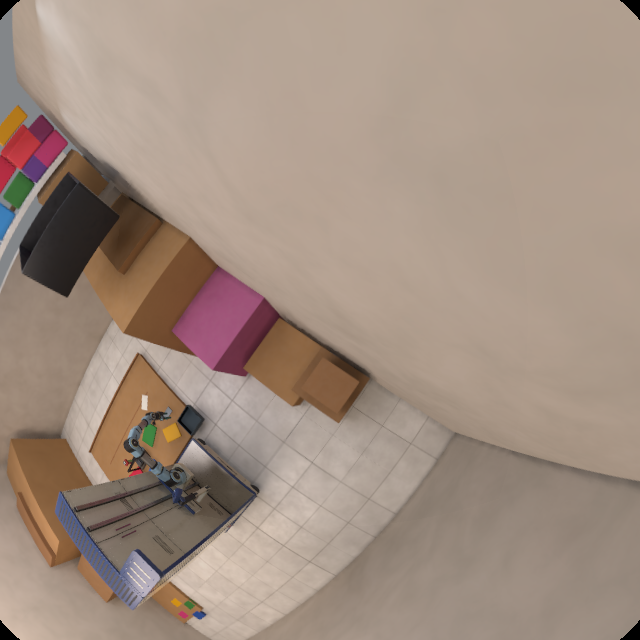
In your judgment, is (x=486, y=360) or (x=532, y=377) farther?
(x=486, y=360)

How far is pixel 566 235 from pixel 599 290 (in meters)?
0.07

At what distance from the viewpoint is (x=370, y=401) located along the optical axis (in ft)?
6.94

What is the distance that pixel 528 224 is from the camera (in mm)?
166

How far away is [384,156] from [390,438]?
86.37 inches

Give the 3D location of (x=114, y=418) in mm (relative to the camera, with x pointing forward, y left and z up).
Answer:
(2274, 2389, -1145)

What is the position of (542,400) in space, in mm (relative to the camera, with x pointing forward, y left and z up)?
(396, -464, -168)

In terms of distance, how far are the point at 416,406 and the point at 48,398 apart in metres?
4.33

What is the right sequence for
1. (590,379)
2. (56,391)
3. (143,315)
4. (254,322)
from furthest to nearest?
(56,391) → (254,322) → (143,315) → (590,379)

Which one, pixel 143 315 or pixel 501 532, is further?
pixel 143 315

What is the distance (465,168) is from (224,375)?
8.084 ft

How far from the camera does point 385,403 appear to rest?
2096 mm

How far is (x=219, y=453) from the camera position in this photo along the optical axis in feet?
6.96

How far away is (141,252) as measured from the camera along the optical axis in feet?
5.11

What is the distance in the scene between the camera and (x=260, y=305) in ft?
5.97

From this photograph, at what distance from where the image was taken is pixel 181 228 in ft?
4.75

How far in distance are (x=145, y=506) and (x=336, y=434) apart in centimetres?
161.0

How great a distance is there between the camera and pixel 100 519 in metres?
0.82

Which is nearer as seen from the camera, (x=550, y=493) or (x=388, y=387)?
(x=550, y=493)

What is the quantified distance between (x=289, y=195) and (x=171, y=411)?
100.73 inches

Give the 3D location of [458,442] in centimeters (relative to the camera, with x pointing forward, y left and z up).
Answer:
(177.1, -111.5, -98.7)

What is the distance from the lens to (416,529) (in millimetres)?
1356

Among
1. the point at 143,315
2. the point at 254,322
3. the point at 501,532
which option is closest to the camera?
the point at 501,532
